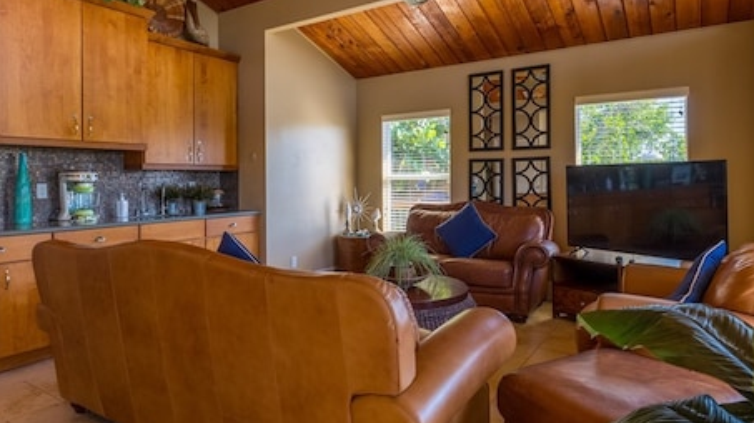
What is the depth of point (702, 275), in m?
2.15
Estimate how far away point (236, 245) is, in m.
2.10
